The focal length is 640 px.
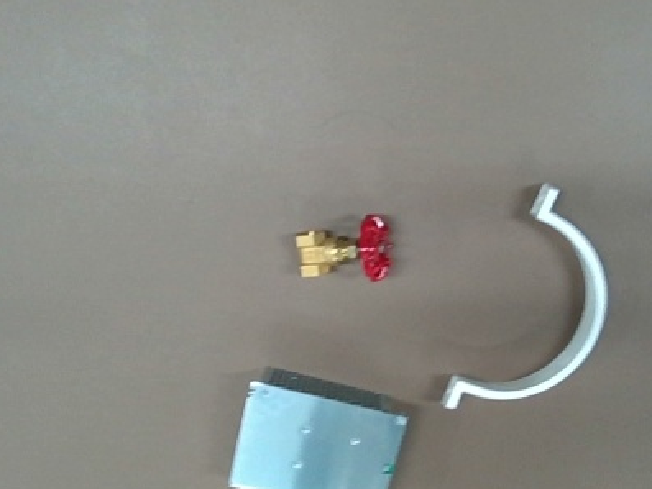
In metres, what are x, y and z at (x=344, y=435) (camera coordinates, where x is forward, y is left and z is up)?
(0.513, -0.015, -0.157)

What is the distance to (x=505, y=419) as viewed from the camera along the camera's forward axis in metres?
0.540

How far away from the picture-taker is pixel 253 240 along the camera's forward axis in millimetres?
529

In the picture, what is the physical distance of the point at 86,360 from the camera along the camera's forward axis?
1.825 ft

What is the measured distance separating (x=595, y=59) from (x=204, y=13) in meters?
0.300

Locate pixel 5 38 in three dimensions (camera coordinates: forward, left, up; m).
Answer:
(0.515, 0.241, 0.155)

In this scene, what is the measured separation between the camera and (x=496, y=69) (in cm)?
49.2

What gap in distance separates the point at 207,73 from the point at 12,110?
156mm

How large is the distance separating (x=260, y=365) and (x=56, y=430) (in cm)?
19.2

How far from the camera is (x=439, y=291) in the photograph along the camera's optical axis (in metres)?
0.525

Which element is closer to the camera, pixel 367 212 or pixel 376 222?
pixel 376 222

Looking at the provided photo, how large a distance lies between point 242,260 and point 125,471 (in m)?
0.225

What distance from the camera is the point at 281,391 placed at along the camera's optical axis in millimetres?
511

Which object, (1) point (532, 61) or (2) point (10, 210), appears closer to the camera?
(1) point (532, 61)

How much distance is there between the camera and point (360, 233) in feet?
1.710

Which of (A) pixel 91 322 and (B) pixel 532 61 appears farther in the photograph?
(A) pixel 91 322

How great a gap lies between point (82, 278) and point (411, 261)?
0.272m

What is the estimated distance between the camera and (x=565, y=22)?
0.483 metres

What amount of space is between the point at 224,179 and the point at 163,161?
5.0cm

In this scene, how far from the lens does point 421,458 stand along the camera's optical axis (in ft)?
1.809

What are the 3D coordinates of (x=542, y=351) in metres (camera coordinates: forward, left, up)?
(0.527, -0.186, -0.092)
